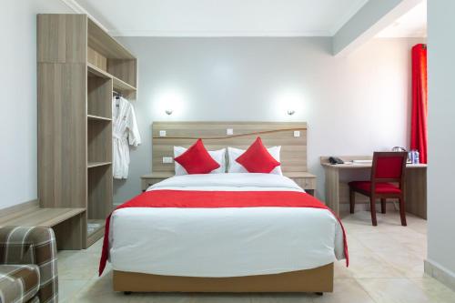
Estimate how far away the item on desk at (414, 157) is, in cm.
441.4
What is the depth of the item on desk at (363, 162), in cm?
450.0
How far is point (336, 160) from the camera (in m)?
4.438
